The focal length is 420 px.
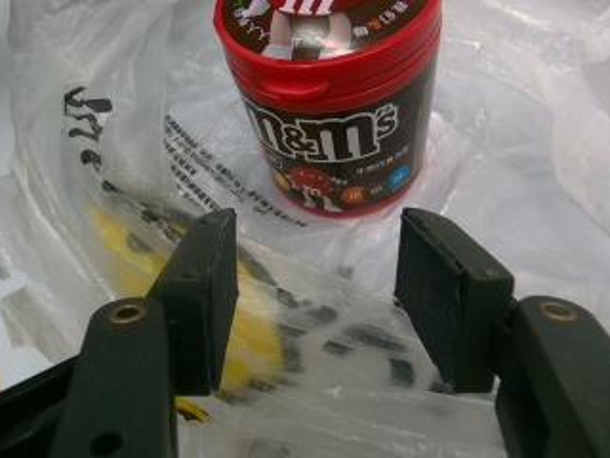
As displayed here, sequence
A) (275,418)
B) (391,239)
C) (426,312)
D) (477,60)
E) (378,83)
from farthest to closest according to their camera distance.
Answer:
1. (477,60)
2. (391,239)
3. (275,418)
4. (378,83)
5. (426,312)

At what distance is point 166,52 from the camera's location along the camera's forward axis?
0.704 ft

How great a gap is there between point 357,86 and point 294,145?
0.03m

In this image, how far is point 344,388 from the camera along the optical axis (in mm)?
127

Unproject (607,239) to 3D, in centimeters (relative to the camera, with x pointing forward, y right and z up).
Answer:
(13.7, 9.9, -0.3)

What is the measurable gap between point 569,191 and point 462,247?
0.09 meters

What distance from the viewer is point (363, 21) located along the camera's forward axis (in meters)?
0.10

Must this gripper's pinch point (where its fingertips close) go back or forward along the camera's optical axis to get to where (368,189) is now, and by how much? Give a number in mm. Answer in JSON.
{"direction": "forward", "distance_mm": 33}

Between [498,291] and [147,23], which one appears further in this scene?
[147,23]

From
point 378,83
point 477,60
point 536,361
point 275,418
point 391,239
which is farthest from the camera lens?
point 477,60

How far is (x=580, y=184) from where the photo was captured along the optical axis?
0.15 meters

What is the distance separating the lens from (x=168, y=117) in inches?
7.83

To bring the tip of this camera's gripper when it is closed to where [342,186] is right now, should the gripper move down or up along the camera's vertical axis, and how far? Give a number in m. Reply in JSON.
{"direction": "up", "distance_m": 0.021}

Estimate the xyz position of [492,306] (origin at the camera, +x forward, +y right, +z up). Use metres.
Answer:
(0.071, 0.032, -0.013)

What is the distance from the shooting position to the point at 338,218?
16.1 cm

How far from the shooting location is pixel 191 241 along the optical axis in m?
0.09

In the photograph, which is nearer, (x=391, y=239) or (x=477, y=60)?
(x=391, y=239)

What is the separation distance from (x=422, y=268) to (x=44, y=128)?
0.16 metres

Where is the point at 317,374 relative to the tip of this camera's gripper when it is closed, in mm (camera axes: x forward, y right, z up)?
(16, -2, -39)

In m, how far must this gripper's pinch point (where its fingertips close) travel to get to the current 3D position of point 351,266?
0.04

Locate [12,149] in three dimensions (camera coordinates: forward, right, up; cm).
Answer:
(21.9, -15.8, 4.3)

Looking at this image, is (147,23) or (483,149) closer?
(483,149)

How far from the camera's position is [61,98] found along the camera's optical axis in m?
0.17

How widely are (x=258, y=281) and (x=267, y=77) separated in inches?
2.72

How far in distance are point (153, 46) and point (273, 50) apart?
0.13 meters

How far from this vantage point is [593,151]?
15.8 cm

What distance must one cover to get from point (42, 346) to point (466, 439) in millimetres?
152
